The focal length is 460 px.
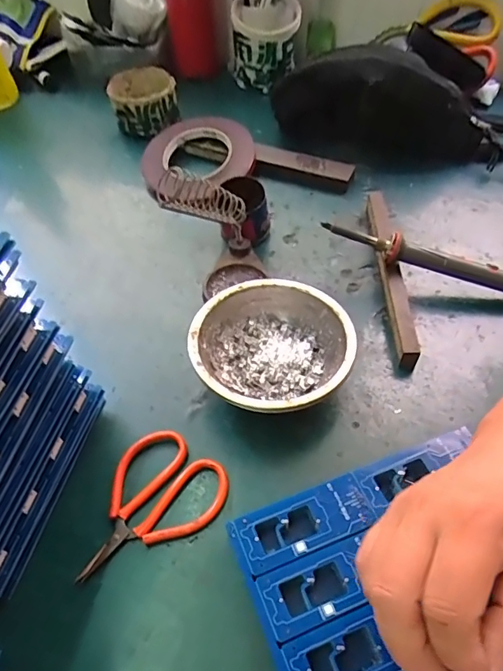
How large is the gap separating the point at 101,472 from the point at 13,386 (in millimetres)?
103

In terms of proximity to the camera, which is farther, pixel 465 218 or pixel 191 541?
pixel 465 218

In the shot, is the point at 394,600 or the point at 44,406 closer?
the point at 394,600

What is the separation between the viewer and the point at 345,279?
0.477 metres

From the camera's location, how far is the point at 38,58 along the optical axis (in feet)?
2.463

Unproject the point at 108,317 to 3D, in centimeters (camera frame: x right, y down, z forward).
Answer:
(-13.5, -1.2, 45.6)

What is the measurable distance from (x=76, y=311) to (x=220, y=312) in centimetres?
15.1

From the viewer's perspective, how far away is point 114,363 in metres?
0.422

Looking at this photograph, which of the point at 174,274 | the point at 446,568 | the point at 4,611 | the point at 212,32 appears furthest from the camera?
the point at 212,32

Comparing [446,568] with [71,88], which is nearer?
[446,568]

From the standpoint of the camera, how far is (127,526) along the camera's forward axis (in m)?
0.318

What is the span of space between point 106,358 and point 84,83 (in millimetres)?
483

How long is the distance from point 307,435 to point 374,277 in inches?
7.56

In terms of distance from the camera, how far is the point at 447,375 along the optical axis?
396mm

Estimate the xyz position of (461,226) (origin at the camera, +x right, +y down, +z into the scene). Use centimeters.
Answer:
(23.1, -11.4, 52.0)

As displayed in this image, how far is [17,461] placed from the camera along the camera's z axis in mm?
295

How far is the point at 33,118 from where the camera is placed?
0.709 meters

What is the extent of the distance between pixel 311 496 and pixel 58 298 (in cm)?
31.8

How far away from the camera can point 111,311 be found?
18.17 inches

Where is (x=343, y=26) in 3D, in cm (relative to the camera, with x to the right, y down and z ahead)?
(14.1, -45.3, 77.1)

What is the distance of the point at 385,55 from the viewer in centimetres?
53.0

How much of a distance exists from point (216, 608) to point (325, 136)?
1.820 ft

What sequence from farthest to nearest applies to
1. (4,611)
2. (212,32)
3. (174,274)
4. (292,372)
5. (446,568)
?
1. (212,32)
2. (174,274)
3. (292,372)
4. (4,611)
5. (446,568)
